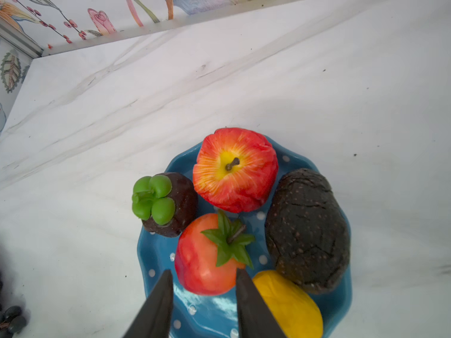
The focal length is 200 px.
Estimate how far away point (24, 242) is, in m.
0.330
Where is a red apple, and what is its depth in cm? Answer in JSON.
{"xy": [234, 172], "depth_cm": 14.3}
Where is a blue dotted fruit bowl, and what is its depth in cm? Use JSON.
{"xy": [205, 316], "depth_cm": 18.8}
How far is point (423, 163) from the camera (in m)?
0.162
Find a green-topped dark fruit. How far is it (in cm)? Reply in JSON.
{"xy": [165, 196], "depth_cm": 17.4}
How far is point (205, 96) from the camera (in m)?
0.264
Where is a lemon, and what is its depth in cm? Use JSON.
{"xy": [294, 309], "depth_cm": 13.0}
